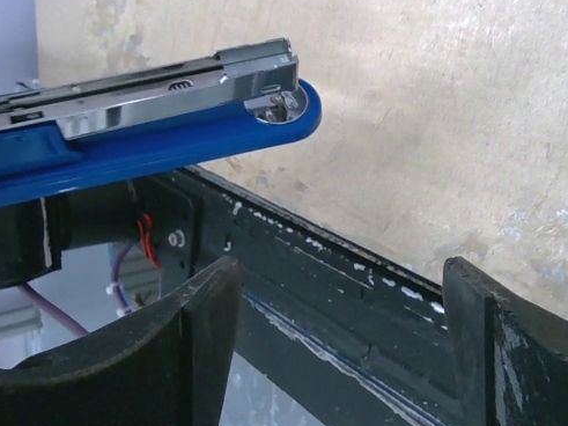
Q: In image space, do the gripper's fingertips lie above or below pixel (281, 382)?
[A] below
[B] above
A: B
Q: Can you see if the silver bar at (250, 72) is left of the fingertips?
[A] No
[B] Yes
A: B
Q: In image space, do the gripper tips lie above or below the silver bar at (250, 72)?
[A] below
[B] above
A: A
